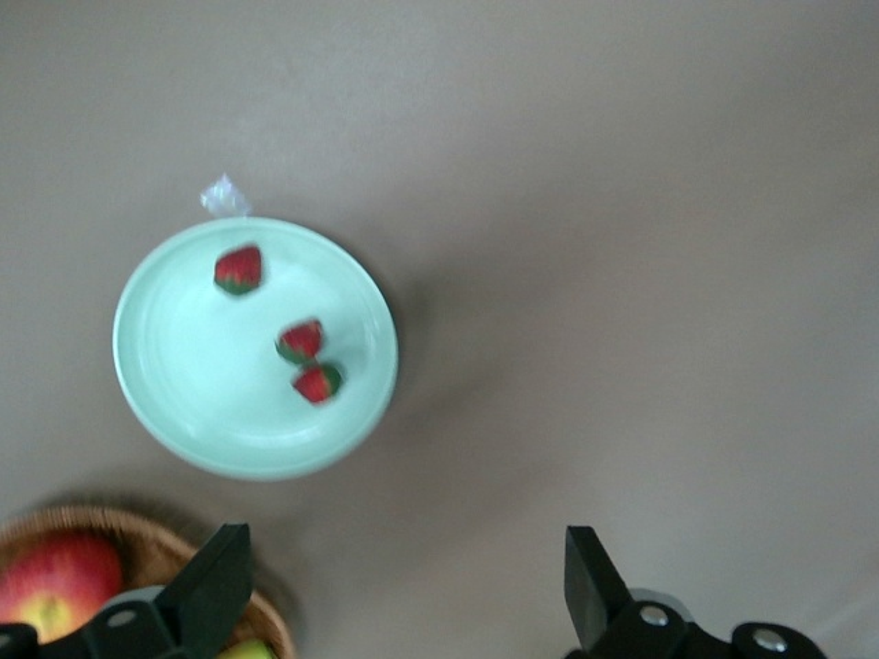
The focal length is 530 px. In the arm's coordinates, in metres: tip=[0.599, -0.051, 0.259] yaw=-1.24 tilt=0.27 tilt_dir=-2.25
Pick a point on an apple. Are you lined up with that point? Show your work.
Apple: pixel (56, 580)
Spot straight below the gripper: (380, 317)
Offset right in the picture ~ -0.238 m
Offset up in the picture ~ -0.165 m
Picture right, in the arm's axes = (cos(yaw), sin(yaw)) = (cos(-1.24), sin(-1.24)) = (0.325, -0.946)
Picture up, in the arm's axes = (-sin(yaw), cos(yaw)) = (0.946, 0.325)
Move = offset right * picture right + offset up * picture up = -0.238 * (0.325, -0.946) + (-0.165) * (0.946, 0.325) = (-0.233, 0.172) m
New position = tip + move = (0.599, -0.051) + (-0.233, 0.172) = (0.366, 0.121) m
Length of the move = sqrt((-0.233)**2 + 0.172**2) = 0.290 m
Lined up (within 0.02 m)? 0.290 >= 0.02, so no
